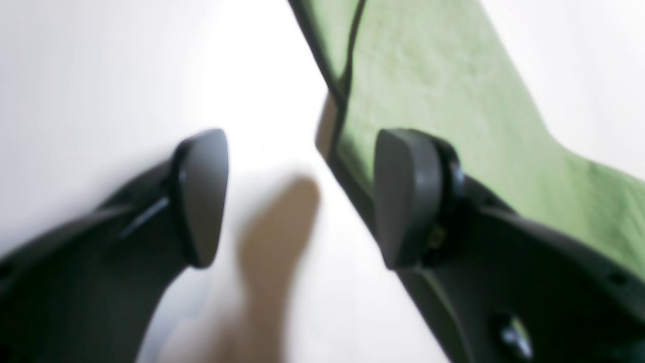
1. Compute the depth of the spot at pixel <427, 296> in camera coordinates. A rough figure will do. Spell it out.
One hundred sixty-six millimetres
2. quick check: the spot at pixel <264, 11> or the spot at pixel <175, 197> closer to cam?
The spot at pixel <175, 197>
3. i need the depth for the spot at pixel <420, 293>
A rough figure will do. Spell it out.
One hundred sixty-five millimetres
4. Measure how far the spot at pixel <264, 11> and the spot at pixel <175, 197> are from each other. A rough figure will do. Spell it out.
One hundred two millimetres
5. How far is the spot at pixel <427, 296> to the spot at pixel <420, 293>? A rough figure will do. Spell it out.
Four millimetres
